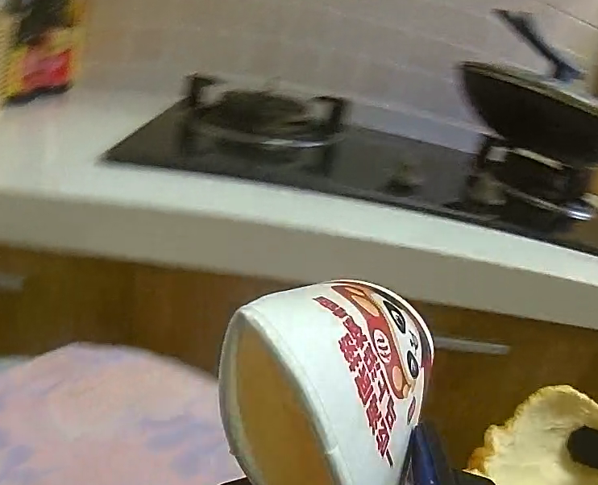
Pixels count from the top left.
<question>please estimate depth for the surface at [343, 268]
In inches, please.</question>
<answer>About 16.1in.</answer>
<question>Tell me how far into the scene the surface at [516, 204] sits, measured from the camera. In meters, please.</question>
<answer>About 0.594m from the camera.</answer>
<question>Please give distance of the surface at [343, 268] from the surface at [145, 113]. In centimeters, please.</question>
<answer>Roughly 45.3cm in a straight line.</answer>
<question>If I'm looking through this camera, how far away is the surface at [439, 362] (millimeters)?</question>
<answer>Depth: 477mm.</answer>
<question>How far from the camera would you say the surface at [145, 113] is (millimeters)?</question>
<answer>That's 702mm.</answer>
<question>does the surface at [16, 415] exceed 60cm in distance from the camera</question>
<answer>Nope</answer>
